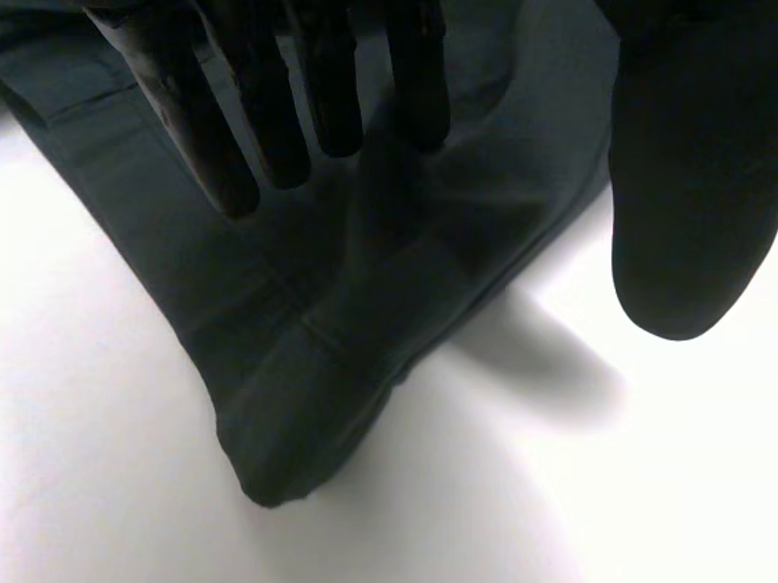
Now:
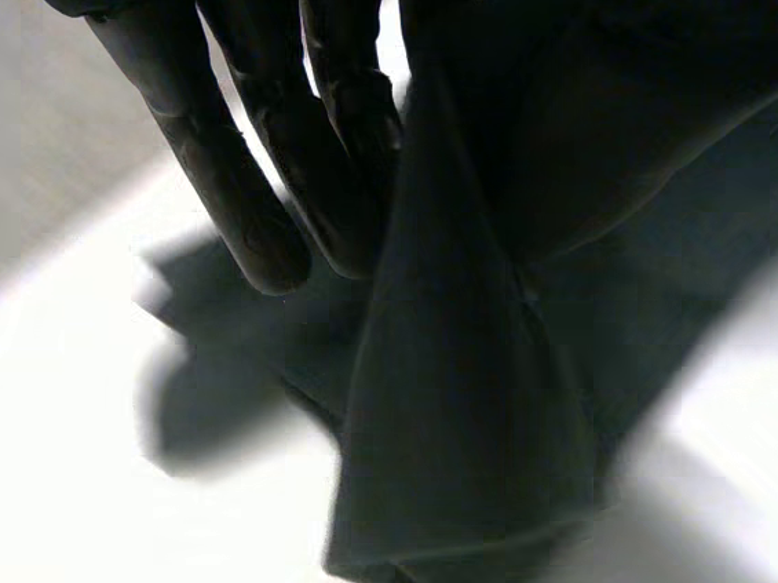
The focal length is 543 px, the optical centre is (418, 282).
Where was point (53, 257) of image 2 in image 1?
out of view
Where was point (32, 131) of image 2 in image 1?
out of view
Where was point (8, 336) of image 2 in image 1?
out of view
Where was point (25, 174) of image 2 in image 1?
out of view
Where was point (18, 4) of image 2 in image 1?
out of view
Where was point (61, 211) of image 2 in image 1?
out of view
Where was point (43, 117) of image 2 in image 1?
out of view
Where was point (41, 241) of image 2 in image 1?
out of view
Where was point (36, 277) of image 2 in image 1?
out of view
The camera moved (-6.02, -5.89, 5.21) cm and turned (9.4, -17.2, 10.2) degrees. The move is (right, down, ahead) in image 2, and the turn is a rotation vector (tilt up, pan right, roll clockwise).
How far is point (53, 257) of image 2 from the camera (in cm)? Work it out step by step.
Match in image 1: out of view, so can't triangulate
Depth ≈ 66.8 cm
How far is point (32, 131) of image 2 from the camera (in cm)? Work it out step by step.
Match in image 1: out of view, so can't triangulate
Depth ≈ 61.6 cm
